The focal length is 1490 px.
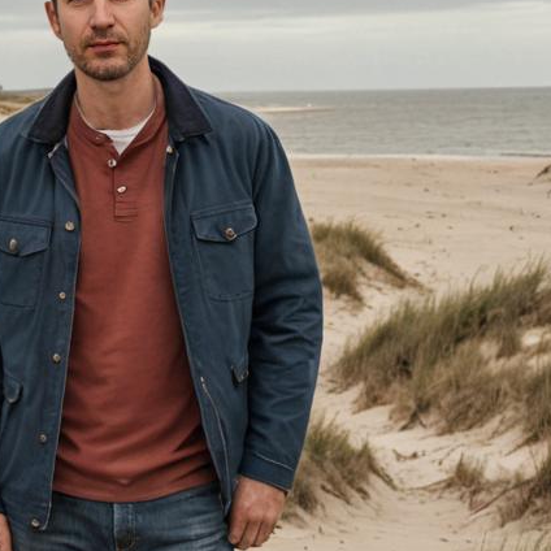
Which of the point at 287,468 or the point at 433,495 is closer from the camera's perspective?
the point at 287,468

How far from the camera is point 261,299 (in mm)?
3018

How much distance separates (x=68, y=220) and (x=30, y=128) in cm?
22

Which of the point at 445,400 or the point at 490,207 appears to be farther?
the point at 490,207

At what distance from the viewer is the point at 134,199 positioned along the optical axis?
2.91 meters

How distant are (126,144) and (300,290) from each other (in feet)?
1.47

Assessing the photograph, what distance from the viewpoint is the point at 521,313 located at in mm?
11257

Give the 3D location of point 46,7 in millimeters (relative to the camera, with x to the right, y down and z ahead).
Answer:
(-464, -541, 3051)

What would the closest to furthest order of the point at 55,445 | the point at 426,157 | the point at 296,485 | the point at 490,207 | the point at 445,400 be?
the point at 55,445, the point at 296,485, the point at 445,400, the point at 490,207, the point at 426,157

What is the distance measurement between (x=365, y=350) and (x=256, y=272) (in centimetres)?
855

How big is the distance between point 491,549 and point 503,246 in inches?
518

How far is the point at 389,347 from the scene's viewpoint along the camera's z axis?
11.3 m

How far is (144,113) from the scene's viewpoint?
296cm

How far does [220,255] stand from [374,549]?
15.1 ft

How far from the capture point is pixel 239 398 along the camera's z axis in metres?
2.92

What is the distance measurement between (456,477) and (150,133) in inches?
223

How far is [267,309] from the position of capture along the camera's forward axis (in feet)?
9.90

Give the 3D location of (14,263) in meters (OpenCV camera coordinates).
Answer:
(-0.51, -0.03, 2.89)

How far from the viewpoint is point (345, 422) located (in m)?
10.2

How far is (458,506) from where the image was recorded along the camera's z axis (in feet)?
25.9

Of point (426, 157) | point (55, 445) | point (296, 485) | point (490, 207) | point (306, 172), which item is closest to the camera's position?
point (55, 445)

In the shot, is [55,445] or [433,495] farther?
[433,495]

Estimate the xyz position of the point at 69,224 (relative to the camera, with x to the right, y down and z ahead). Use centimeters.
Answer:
(-39, -10, 286)
